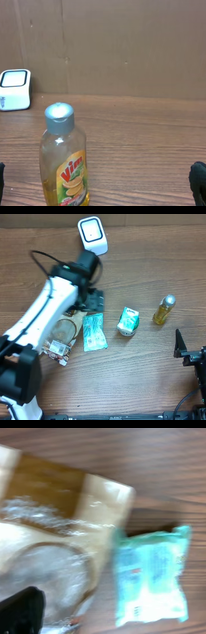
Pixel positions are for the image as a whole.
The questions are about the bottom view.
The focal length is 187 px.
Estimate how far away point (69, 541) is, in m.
0.169
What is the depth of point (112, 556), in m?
0.197
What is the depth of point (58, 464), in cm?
16.3
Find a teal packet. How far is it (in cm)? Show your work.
Position in the image: (150, 573)
Edge pixels: (116, 576), (178, 575)
Size in the image = √((178 − 116)² + (576 − 575)²) = 62 px
Physical size ≈ 6.0 cm
Distance = focal length × physical size / size in the image = 187 × 6.0 / 62 = 18.1 cm
